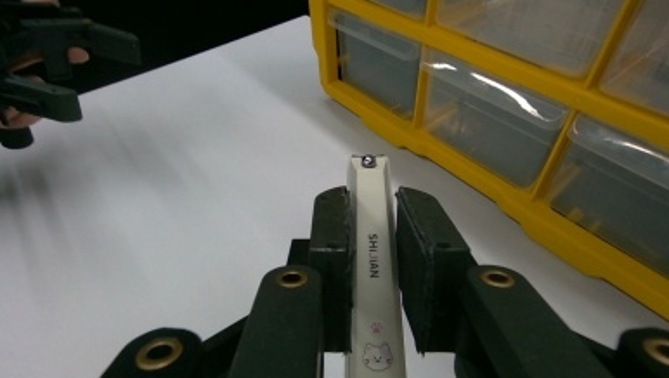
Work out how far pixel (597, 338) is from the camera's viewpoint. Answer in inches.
Around 9.0in.

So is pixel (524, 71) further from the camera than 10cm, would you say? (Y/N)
Y.

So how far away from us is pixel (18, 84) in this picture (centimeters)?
It's roughly 24.2cm from the lens.

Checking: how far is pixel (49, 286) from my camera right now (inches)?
Maybe 11.1in.

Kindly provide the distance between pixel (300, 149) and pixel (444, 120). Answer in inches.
About 5.5in.

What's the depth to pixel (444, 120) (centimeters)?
32.2cm.

